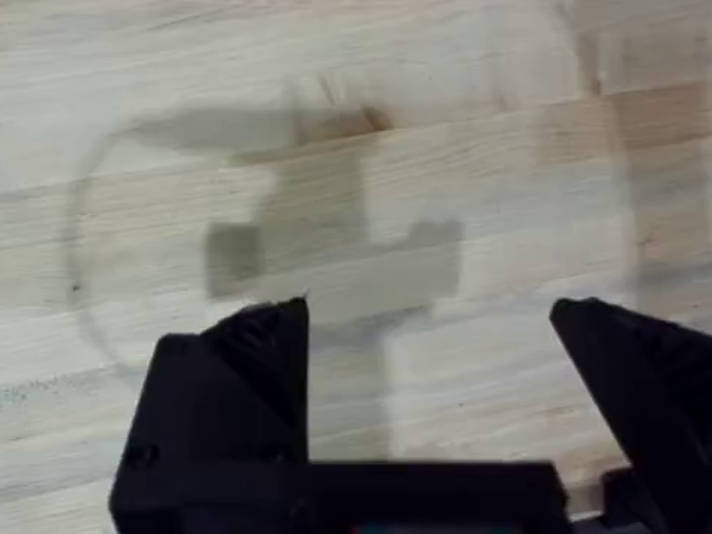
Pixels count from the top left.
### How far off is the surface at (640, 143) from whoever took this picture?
Estimated at 45 cm.

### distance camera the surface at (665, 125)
The depth is 45 cm.

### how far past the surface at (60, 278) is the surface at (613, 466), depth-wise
12 cm behind.

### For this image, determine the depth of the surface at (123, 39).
The camera is 36 cm from the surface at (123, 39).

